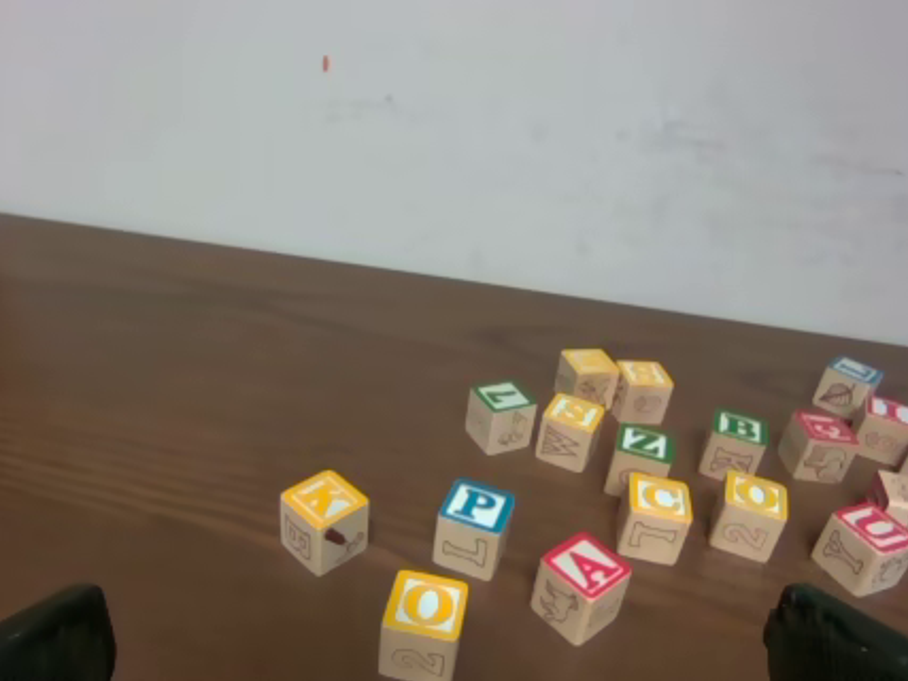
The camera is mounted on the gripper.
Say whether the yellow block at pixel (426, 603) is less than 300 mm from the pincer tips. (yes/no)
Yes.

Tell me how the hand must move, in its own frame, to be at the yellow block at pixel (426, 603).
Left by 3 mm / down by 126 mm / forward by 134 mm.

